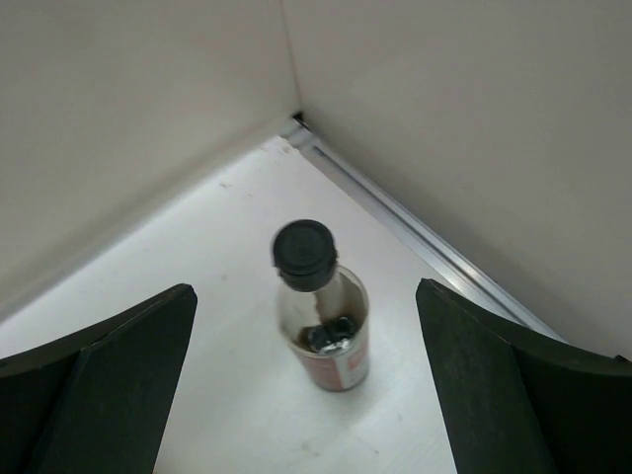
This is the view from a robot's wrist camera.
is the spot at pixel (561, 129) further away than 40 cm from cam no
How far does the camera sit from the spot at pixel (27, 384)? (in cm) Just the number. 6.5
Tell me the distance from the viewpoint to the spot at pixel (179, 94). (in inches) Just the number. 17.9
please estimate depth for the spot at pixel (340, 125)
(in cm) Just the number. 54.1
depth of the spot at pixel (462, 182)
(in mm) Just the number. 410
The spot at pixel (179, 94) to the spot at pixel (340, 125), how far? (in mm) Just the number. 213
